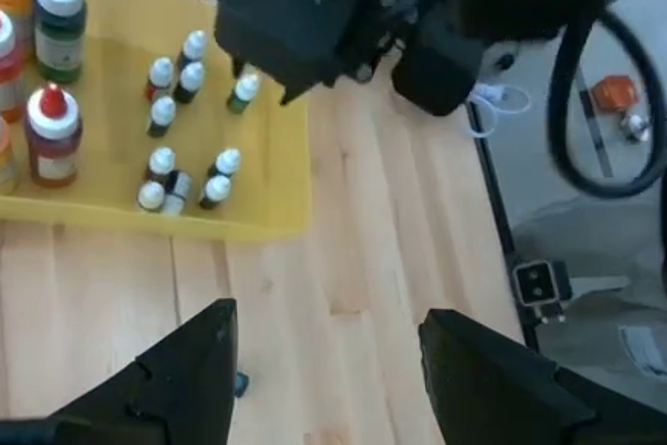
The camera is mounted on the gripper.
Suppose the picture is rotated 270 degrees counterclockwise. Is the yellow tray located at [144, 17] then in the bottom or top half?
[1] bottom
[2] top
[2] top

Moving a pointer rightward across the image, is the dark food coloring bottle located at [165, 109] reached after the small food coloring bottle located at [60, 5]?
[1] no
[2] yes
[2] yes

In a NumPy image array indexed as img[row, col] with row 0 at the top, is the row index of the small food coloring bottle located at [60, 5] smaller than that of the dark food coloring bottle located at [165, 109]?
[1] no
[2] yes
[2] yes

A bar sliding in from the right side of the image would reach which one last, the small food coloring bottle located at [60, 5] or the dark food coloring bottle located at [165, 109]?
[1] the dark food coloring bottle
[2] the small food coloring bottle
[2] the small food coloring bottle

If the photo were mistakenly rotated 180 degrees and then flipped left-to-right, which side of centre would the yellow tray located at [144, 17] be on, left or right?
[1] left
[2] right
[1] left

